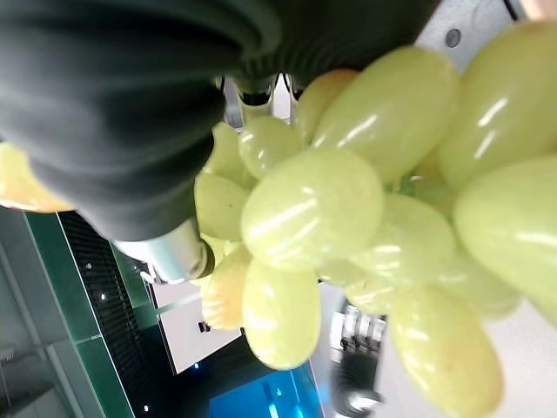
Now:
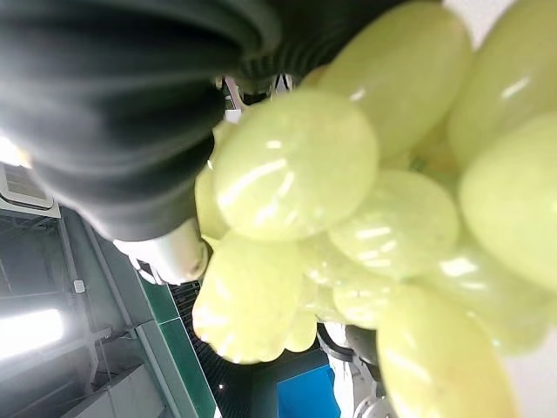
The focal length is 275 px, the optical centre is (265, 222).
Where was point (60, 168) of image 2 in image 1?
on the gripper
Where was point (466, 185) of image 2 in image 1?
moved
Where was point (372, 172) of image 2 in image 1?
moved
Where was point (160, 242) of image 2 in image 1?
on the gripper
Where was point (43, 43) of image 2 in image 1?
on the gripper
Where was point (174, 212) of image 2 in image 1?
on the gripper
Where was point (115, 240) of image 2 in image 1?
on the gripper
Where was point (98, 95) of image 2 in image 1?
on the gripper
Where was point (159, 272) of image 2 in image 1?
on the gripper
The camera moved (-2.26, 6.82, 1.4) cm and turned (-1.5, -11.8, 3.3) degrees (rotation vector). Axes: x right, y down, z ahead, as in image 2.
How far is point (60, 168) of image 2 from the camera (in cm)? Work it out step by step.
Match in image 1: it moves with the camera, so can't triangulate
Depth ≈ 5.2 cm
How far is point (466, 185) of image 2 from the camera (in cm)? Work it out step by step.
Match in image 1: it moved, so can't triangulate
Depth ≈ 5.4 cm
